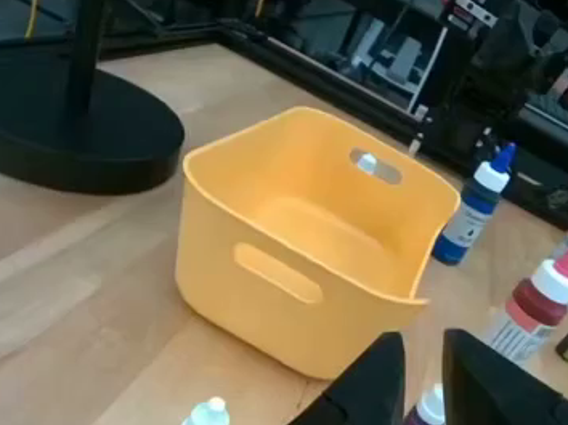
<question>Determine whether the gripper lies to the right or left of the small bottle at (x=480, y=193) in image coordinates. Return JSON.</question>
<answer>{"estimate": "left"}</answer>
<question>Is it true that advancing the gripper 70 cm would make its fingertips overshoot the small bottle at (x=480, y=193)? Return JSON.</question>
<answer>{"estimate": true}</answer>
